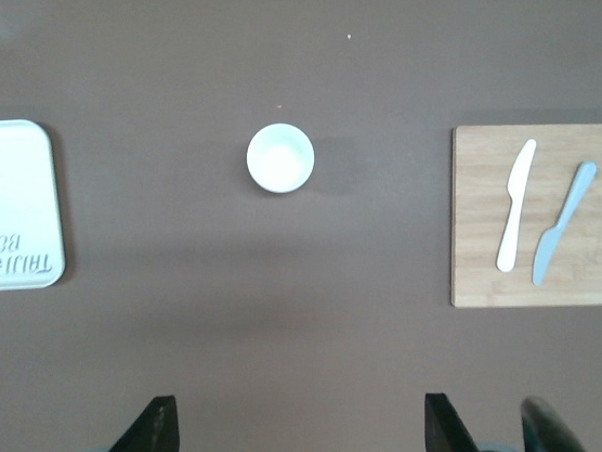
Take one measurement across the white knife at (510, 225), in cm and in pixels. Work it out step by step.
Real size ≈ 16.8 cm
Edges: (502, 271), (525, 143)
Size in the image = √((525 − 502)² + (271 − 143)²) = 130 px
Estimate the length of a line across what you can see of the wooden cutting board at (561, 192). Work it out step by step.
Real size ≈ 23.6 cm
Edges: (561, 125), (561, 305)
Size in the image = 305 − 125 = 180 px
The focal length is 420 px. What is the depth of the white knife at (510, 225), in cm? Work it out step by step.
Depth = focal length × real size ÷ size in the image = 420 × 16.8 ÷ 130 = 54.3 cm
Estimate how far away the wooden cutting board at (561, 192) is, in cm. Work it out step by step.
Depth = focal length × real size ÷ size in the image = 420 × 23.6 ÷ 180 = 55.1 cm
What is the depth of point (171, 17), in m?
0.535
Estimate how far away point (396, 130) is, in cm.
54.9
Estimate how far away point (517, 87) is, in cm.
54.3
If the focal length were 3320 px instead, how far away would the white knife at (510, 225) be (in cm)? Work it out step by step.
Depth = focal length × real size ÷ size in the image = 3320 × 16.8 ÷ 130 = 429.0 cm
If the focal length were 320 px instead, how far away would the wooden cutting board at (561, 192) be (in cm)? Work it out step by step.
Depth = focal length × real size ÷ size in the image = 320 × 23.6 ÷ 180 = 42.0 cm
